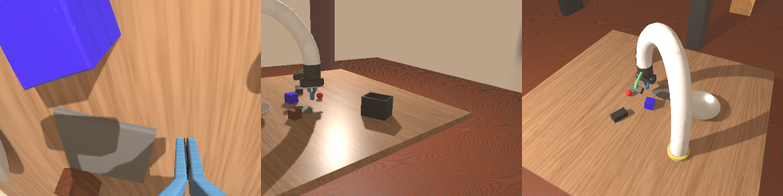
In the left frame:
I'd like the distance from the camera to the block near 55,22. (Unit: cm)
5.9 centimeters
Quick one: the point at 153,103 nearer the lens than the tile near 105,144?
Yes
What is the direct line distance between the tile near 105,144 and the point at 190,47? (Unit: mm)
105 millimeters
